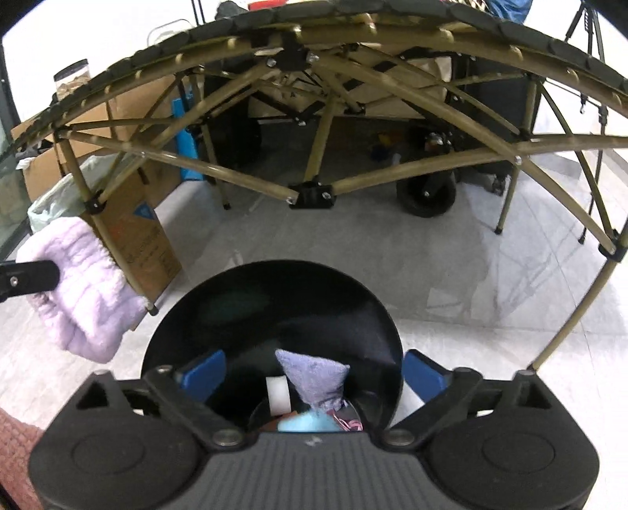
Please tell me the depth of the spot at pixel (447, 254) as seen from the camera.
657 millimetres.
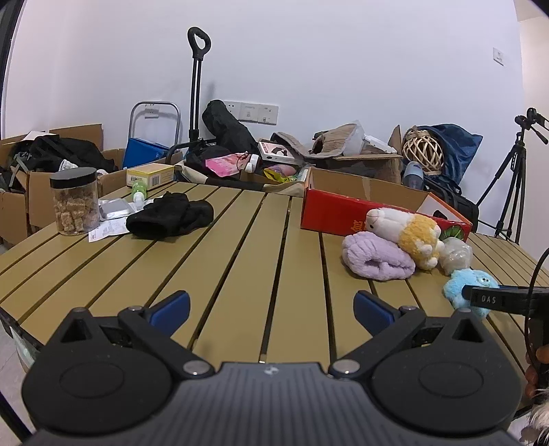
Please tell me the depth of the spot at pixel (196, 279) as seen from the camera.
276 millimetres.
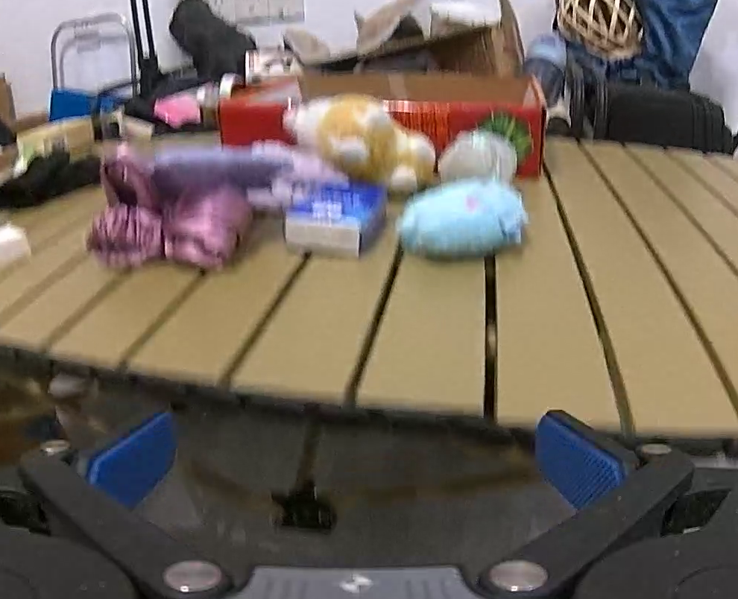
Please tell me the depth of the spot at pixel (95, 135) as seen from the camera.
817 millimetres.
